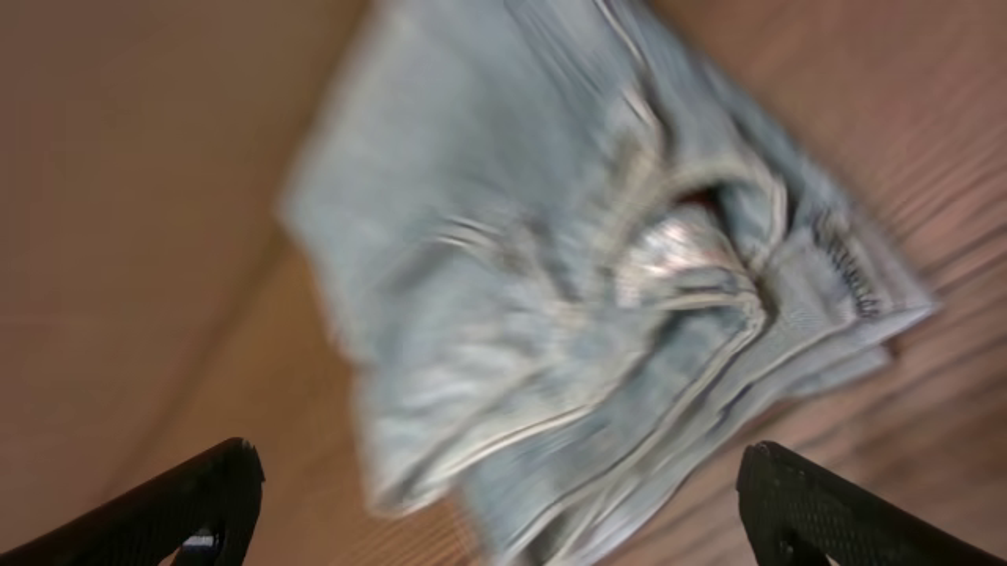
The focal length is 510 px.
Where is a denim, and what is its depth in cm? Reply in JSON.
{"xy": [606, 274], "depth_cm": 17.0}
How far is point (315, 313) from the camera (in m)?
0.364
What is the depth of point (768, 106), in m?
0.198
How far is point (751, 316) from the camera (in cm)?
14.5
